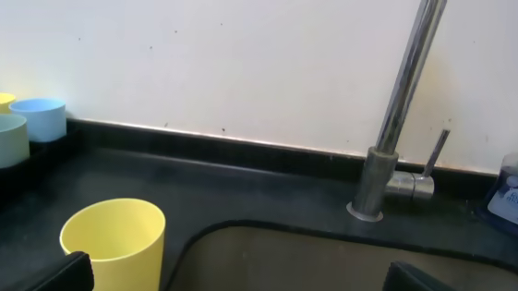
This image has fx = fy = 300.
Question: Splitting the image with a vertical line between the yellow cup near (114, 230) and the faucet, is the faucet in the right or left part?
Answer: Right.

Question: If the faucet slid steadily rightward across the picture while the yellow cup stayed put, would their side-to-side gap shrink at first?
Answer: No.

